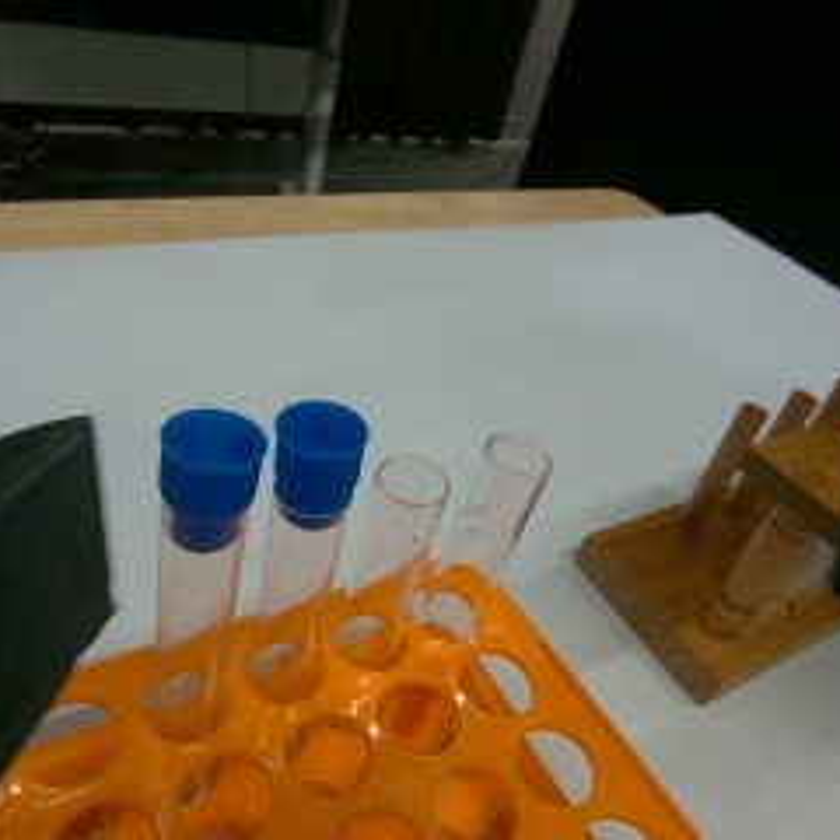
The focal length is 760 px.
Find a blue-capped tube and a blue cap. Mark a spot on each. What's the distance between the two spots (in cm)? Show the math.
Blue-capped tube: at (211, 439), depth: about 12.0 cm
Blue cap: at (320, 428), depth: about 13.6 cm
Difference across the image: about 1.6 cm
Depth difference = 13.6 - 12.0 = 1.6 cm
Straight-line distance = sqrt(difference across the image^2 + depth difference^2) = sqrt(1.6^2 + 1.6^2) = 2.3 cm
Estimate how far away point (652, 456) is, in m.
0.355
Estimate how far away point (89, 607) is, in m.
0.081
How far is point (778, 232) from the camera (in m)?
1.142
